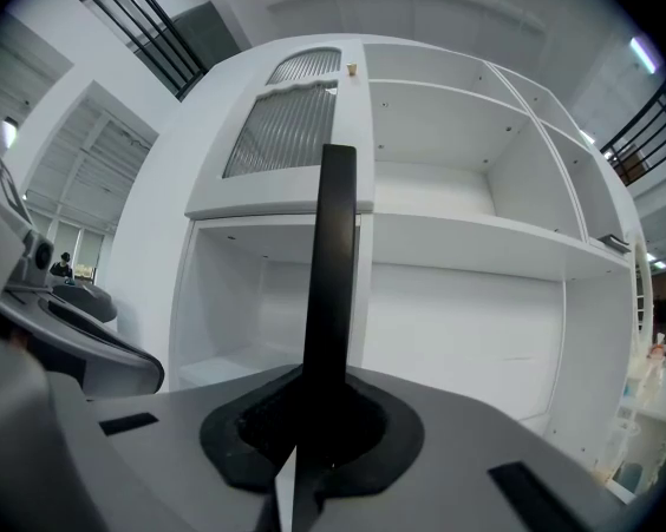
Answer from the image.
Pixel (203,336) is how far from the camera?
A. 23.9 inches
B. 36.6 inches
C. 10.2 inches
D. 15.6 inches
C. 10.2 inches
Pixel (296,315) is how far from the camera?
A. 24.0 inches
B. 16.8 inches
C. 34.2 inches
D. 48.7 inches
B. 16.8 inches
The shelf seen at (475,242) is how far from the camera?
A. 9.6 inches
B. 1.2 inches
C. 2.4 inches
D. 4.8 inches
A. 9.6 inches
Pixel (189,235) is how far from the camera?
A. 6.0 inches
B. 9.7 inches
B. 9.7 inches
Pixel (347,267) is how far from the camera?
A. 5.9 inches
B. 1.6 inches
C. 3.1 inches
C. 3.1 inches
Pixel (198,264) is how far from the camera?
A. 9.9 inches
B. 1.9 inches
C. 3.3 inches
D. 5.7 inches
A. 9.9 inches
